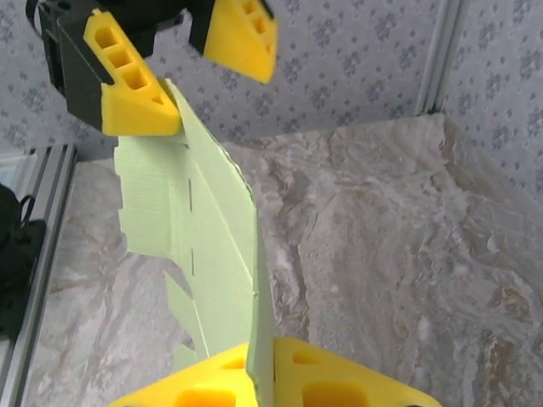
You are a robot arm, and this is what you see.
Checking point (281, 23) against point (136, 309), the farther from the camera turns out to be point (281, 23).
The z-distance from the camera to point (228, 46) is 267 mm.
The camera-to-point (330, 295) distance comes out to 531 mm.
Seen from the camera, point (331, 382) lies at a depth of 71 mm.
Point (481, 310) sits 510 mm from the camera.
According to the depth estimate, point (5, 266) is 521 mm from the camera.
